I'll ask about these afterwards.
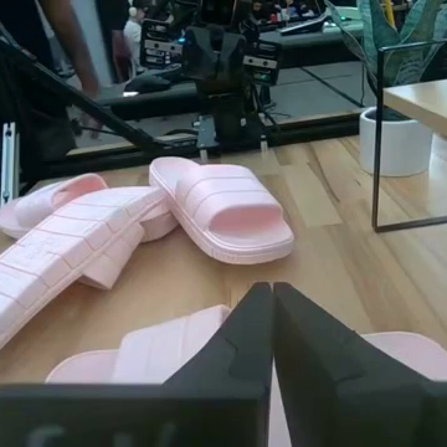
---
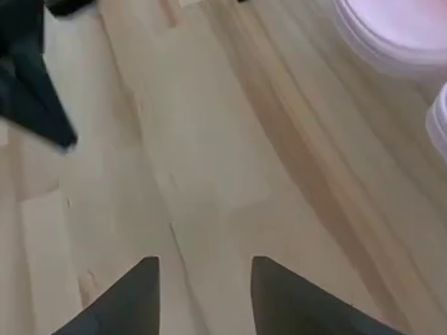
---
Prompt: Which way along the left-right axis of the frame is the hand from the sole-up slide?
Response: Left

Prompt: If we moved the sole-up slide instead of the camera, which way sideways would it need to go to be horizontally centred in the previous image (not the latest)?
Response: Right

